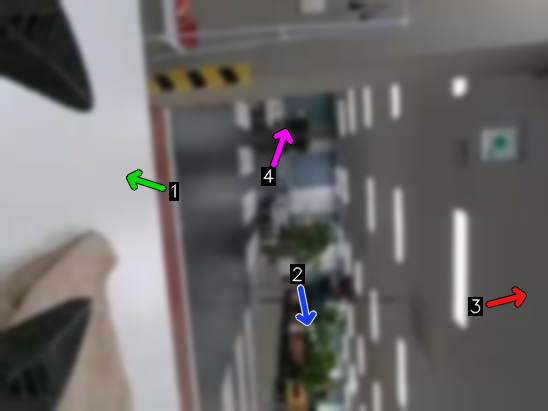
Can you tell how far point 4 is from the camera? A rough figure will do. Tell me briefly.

Roughly 32 ft from the viewpoint.

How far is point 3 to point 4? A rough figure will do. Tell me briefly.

About 25 ft, straight-line.

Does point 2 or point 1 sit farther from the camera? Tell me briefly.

Farther: point 2

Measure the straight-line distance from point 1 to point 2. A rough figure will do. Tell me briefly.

Around 38 ft, point to point.

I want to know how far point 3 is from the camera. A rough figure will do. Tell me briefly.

10 ft.

